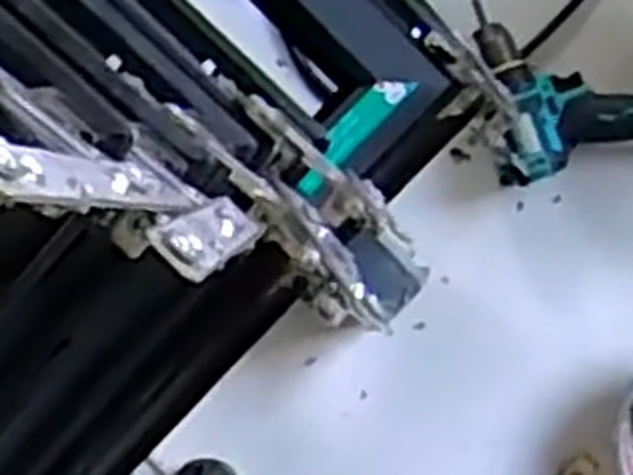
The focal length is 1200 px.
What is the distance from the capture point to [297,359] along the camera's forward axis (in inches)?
44.58

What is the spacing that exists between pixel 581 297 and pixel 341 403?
24.6cm

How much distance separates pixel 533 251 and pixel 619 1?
239 millimetres

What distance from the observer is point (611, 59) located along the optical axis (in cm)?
105.8

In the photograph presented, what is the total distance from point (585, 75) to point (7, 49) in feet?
2.425

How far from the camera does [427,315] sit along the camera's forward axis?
1114mm

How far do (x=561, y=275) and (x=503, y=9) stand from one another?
0.817 feet

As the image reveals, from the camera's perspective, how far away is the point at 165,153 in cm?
47.8

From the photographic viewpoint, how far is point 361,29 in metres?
0.830

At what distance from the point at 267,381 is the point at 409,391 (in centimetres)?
13.7

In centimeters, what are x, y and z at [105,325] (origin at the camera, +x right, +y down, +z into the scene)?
(-9.8, 4.1, 56.5)

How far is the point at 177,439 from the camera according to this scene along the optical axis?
1.164m

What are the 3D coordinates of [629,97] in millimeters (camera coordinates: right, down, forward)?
(278, -124, 1046)

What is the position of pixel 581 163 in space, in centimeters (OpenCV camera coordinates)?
(24.3, -6.8, 108.3)

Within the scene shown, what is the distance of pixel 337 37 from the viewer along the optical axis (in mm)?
824

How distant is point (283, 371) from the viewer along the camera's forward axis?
3.733 feet

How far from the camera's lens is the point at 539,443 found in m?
1.101

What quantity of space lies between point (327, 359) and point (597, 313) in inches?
10.07
